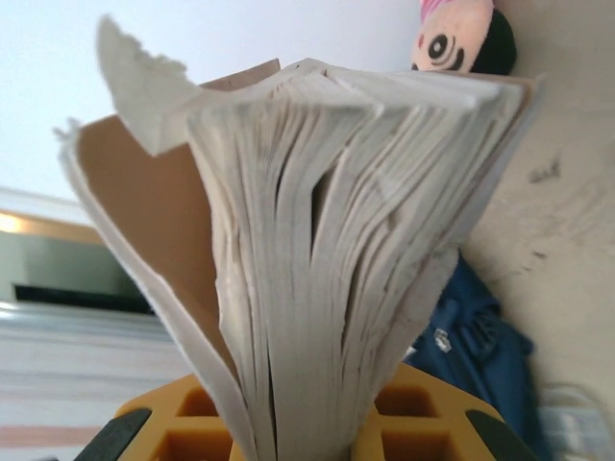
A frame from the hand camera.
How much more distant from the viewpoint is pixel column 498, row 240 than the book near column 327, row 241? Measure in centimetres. 31.2
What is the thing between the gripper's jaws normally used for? Reading
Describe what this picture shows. An orange gripper holds a worn, thick book with a torn cover and fanned pages, with a dark blue fabric item and part of a doll-like toy with a smiling face in the background.
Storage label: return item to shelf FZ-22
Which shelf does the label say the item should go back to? FZ-22
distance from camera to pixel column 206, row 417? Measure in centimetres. 6.1
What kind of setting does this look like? Indoors, beside a pale wall
